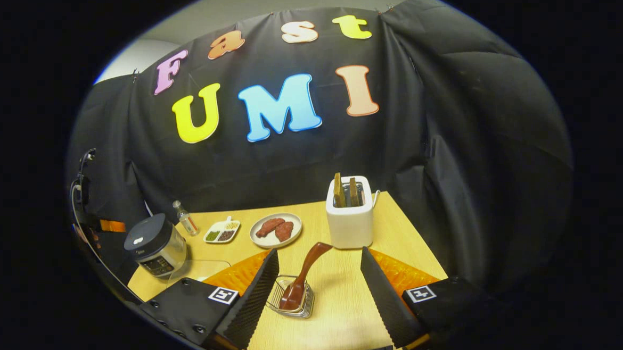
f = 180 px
1. In terms of distance from the camera, does the surface at (306, 120) exceed the surface at (380, 245)? Reply YES or NO.
YES
2. What distance is the surface at (320, 276) from the camera at? [centimeters]
roughly 37.6 centimetres
3. From this vantage point, how far off is the surface at (261, 208)? [centimeters]
roughly 88.4 centimetres
4. How far is the surface at (216, 160) from me, looking through this camera? [centimeters]
roughly 79.0 centimetres
5. Straight-line distance, the surface at (353, 72) to the surface at (364, 144)? [centimeters]
roughly 44.2 centimetres
